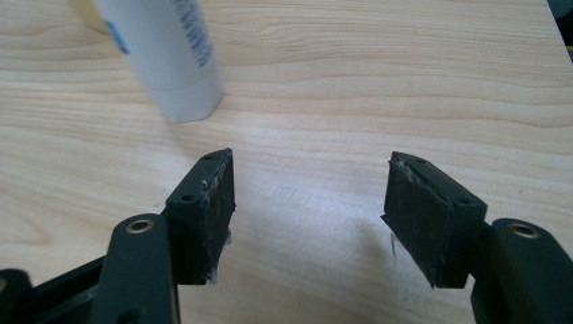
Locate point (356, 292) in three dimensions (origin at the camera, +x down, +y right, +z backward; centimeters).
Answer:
(4.8, 2.6, -10.7)

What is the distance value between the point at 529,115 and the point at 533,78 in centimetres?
2.8

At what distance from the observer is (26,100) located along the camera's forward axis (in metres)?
0.166

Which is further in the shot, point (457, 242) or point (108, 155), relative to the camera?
point (108, 155)

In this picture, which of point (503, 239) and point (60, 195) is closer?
point (503, 239)

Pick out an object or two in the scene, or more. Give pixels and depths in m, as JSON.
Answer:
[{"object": "tube", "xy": [166, 56], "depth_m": 0.115}]

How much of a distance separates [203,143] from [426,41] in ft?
0.478

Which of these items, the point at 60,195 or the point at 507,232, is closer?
the point at 507,232

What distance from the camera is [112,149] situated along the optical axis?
14.5cm

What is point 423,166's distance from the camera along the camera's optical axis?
0.083 m

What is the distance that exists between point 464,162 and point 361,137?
0.047 metres

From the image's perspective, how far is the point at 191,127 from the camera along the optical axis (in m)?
0.150

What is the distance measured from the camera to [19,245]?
0.121 m

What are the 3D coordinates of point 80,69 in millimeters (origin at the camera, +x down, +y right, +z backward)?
(-56, -126, -178)

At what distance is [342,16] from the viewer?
0.637 feet

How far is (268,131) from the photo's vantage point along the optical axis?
0.480 ft

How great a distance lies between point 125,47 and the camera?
11.2cm
